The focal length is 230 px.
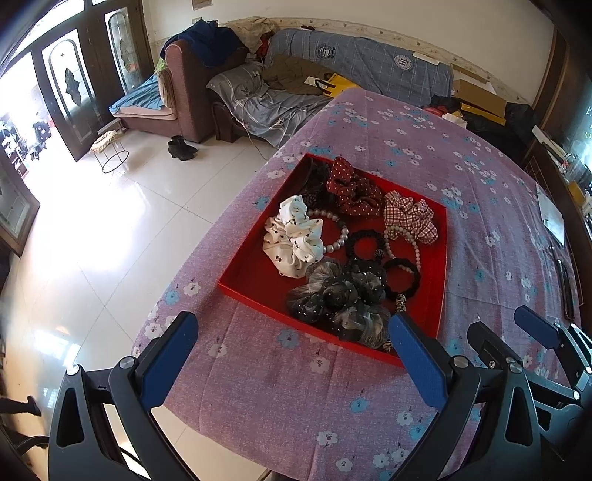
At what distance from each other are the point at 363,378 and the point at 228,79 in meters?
1.759

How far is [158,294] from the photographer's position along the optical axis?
1028 mm

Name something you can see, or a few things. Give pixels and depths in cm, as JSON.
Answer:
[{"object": "red tray", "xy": [255, 274], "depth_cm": 25.4}]

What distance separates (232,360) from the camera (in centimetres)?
20.7

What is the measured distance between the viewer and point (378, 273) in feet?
0.718

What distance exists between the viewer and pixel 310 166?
0.300 meters

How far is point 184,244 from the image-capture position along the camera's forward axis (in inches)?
46.78

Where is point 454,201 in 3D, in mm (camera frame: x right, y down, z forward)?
(302, -87, 346)

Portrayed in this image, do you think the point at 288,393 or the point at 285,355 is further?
the point at 285,355

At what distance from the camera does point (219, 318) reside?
0.231 metres

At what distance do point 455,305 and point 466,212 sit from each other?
200mm

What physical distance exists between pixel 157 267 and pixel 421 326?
1.275 m

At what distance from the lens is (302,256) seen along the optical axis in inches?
9.27

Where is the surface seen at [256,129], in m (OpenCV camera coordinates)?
(-0.256, -0.784, 1.356)

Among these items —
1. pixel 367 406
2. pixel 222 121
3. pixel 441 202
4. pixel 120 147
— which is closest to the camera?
pixel 367 406

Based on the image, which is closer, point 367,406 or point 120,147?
point 367,406

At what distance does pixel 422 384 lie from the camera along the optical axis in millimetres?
68

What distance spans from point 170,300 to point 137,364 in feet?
0.635
